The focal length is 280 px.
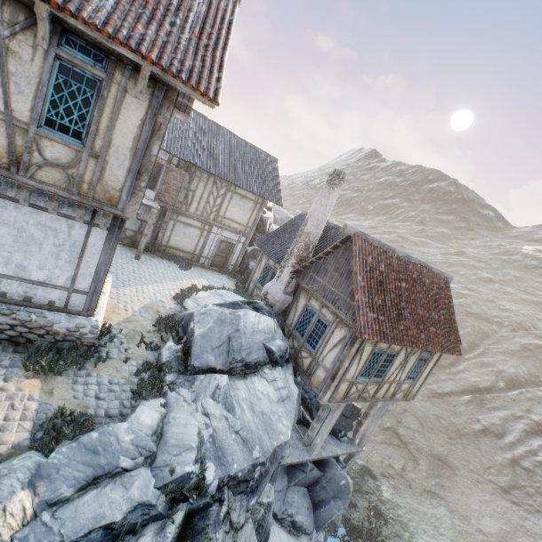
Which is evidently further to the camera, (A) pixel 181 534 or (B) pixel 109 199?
(B) pixel 109 199

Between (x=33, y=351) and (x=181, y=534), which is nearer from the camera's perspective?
(x=181, y=534)

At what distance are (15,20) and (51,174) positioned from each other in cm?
245

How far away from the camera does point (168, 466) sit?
5490 millimetres

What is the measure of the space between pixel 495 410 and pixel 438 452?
28.6 feet

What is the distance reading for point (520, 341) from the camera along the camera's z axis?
3887cm

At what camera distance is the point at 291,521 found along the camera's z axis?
36.5 ft

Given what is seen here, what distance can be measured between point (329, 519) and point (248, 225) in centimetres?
1614

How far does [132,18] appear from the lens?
533 cm

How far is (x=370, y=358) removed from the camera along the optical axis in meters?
10.6

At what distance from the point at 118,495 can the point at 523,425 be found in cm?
3544

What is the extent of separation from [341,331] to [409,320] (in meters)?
3.08

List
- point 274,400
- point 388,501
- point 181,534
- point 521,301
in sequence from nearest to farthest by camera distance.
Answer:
1. point 181,534
2. point 274,400
3. point 388,501
4. point 521,301

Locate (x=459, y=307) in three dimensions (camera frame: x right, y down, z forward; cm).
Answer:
(2922, 564, 4430)

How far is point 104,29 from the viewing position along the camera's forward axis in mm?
4856

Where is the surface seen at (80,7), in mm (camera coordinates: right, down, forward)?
(-3225, -4460, 4782)

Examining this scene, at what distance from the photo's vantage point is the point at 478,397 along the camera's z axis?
29014mm

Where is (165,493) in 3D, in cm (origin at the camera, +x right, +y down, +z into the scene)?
(-190, 400, 513)

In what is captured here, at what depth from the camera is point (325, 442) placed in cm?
1304

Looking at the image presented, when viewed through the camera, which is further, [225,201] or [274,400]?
[225,201]

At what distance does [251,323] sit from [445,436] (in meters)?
25.6

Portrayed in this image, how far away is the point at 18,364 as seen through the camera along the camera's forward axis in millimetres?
6490

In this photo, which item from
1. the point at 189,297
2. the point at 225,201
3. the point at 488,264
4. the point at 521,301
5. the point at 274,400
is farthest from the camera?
the point at 488,264
